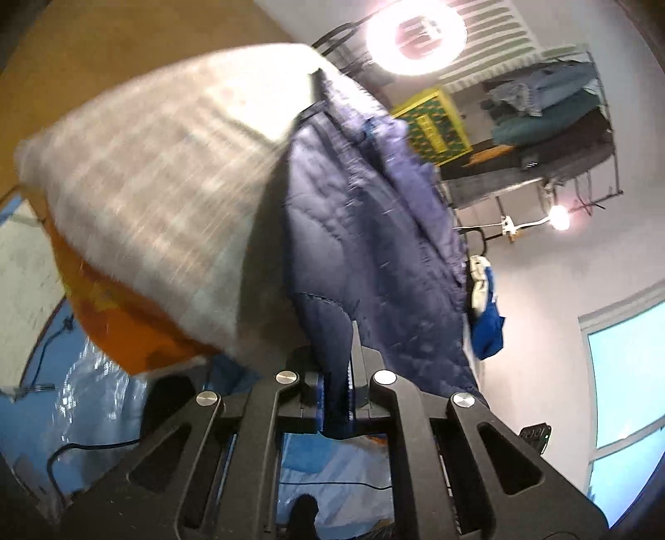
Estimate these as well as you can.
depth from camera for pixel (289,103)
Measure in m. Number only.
0.331
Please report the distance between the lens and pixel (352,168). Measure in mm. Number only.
353
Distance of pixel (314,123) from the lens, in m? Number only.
0.306
